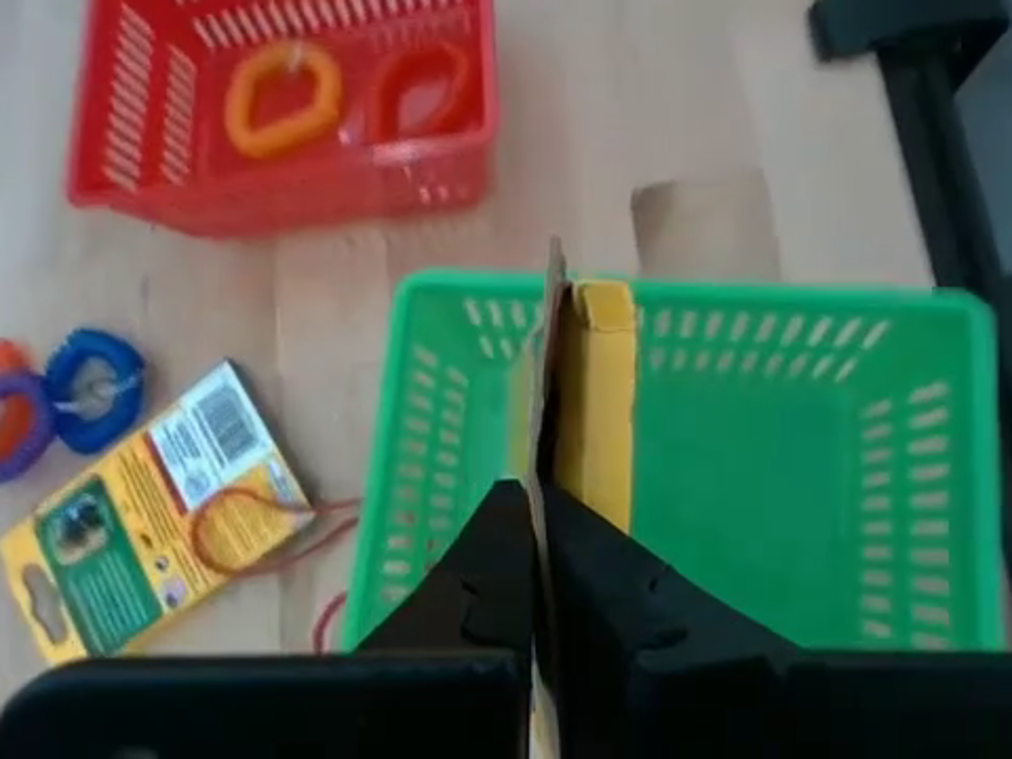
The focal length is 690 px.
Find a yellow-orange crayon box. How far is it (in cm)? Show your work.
Pixel: (106, 572)
Opposite edges: (27, 624), (271, 436)
Apparent span = sqrt((271 - 27)^2 + (624 - 436)^2) = 308 px
True span: about 11.5 cm
Distance = focal length * true span / apparent span = 690 * 11.5 / 308 = 25.8 cm
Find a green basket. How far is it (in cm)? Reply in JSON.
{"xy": [819, 429], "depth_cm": 21.1}
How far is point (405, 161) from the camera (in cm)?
20.9
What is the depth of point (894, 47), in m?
0.232
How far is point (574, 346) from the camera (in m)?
0.107
